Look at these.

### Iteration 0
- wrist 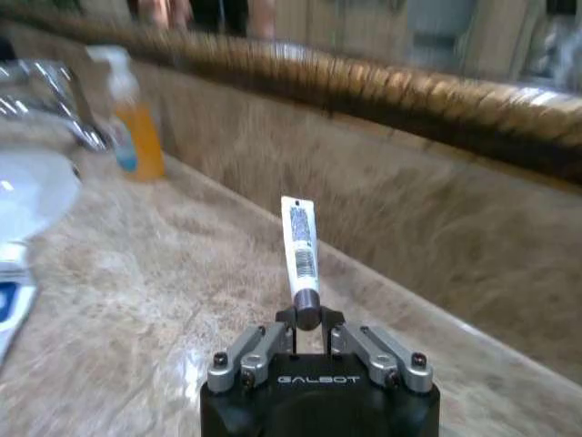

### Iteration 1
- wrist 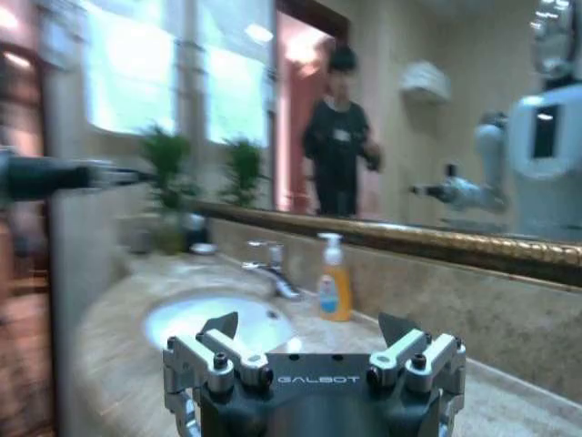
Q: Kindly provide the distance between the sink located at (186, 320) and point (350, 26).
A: ~2344 millimeters
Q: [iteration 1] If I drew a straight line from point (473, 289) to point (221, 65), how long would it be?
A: ~1653 millimeters
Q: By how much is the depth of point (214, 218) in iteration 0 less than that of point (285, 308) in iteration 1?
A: 368 millimeters
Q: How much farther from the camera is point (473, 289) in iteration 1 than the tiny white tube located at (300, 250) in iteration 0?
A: 305 millimeters
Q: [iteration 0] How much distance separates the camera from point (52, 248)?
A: ~389 millimeters
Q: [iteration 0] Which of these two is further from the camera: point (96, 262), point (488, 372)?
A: point (96, 262)
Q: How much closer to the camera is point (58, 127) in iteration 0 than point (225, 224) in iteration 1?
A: 690 millimeters
